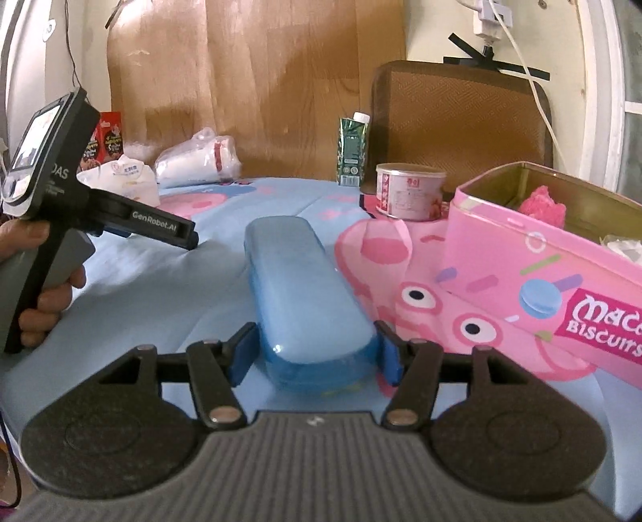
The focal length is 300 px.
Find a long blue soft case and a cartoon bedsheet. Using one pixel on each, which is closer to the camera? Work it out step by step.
Long blue soft case: pixel (297, 277), depth ≈ 14.4 cm
Cartoon bedsheet: pixel (152, 289), depth ≈ 20.8 cm
Depths: 14.4 < 20.8
Closer: long blue soft case
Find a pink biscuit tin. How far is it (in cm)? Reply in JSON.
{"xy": [541, 257], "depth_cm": 13.6}
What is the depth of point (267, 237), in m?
0.18
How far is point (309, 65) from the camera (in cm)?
49.9
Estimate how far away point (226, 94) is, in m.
0.57
